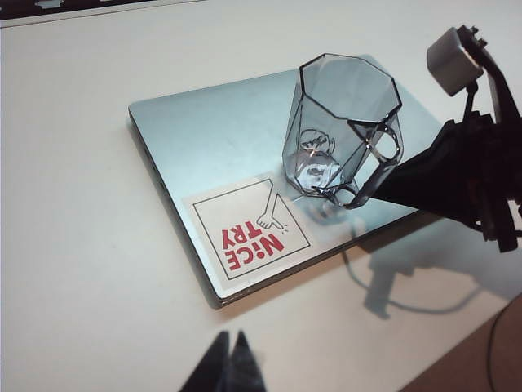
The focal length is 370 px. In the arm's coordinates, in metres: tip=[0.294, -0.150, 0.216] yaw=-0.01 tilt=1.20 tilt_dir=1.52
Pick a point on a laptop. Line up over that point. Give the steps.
Laptop: at (212, 130)
Going straight down, the gripper lands: below the picture
Offset right in the picture ~ -0.034 m
Offset up in the picture ~ 0.260 m
Picture right, in the arm's axes = (cos(yaw), sin(yaw)) = (cos(-0.01), sin(-0.01)) = (1.000, -0.010)
Picture up, in the arm's axes = (-sin(yaw), cos(yaw)) = (0.010, 1.000)
Move = offset right * picture right + offset up * picture up = -0.034 * (1.000, -0.010) + 0.260 * (0.010, 1.000) = (-0.031, 0.260) m
New position = tip + move = (0.294, -0.150) + (-0.031, 0.260) = (0.263, 0.110) m
Length of the move = sqrt((-0.031)**2 + 0.260**2) = 0.262 m
Lined up before moving (within 0.02 m)? 0.262 >= 0.02, so no
